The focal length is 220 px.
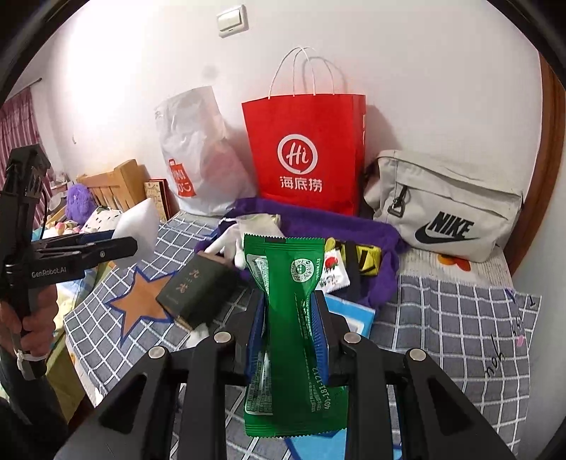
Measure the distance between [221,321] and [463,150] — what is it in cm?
59.7

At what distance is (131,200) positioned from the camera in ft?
2.73

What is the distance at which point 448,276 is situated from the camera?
325mm

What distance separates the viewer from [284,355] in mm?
99

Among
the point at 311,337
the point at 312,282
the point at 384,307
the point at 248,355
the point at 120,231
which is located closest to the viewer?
the point at 248,355

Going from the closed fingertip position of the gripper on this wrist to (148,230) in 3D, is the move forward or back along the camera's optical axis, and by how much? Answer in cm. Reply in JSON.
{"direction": "forward", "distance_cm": 5.2}

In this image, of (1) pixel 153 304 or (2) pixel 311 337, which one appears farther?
(1) pixel 153 304

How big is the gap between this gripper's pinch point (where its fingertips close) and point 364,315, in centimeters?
15.3

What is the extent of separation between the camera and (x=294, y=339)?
0.343 ft

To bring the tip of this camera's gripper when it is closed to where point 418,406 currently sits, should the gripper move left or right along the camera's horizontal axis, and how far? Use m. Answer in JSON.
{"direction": "right", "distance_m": 0.038}

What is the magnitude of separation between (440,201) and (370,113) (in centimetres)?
23.9

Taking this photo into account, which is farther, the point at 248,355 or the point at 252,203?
the point at 252,203

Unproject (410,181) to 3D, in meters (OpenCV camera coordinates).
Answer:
(0.222, -0.107, 0.341)

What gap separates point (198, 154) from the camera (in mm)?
408

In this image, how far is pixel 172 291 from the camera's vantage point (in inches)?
11.52

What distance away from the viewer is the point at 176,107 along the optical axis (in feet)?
1.12

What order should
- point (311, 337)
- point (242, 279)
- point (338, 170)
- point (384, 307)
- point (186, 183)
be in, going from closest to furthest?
point (311, 337)
point (384, 307)
point (242, 279)
point (338, 170)
point (186, 183)

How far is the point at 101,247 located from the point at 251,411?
167mm

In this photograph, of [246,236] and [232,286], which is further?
[232,286]

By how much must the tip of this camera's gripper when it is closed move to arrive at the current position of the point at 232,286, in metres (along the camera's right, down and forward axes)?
(-0.092, 0.039, 0.219)

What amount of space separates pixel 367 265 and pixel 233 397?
28.4 centimetres

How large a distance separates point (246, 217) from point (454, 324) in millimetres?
425

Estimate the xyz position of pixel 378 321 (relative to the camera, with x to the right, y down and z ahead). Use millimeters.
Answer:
(134, 119, 287)

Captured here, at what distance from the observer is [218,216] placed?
54.6 cm

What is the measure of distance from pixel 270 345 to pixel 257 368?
0.01 meters

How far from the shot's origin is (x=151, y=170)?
2.681ft

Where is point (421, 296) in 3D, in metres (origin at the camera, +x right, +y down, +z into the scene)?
(0.218, 0.091, 0.300)
